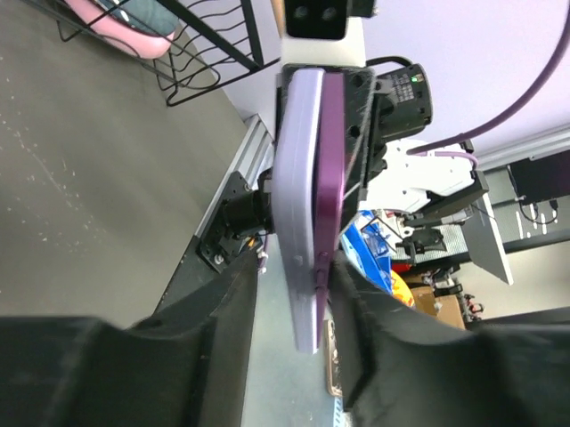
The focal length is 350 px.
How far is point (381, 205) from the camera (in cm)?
49.8
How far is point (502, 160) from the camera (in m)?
0.78
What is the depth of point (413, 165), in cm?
44.7
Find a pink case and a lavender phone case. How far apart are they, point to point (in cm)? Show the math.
Pink case: pixel (141, 44), depth ≈ 43.1 cm
Lavender phone case: pixel (291, 180), depth ≈ 11.7 cm
Offset in the image plane ≈ 27.3 cm
Depth offset = 43.1 - 11.7 = 31.4 cm
Straight-line distance = sqrt(offset in the image plane^2 + depth offset^2) = sqrt(27.3^2 + 31.4^2) = 41.6 cm
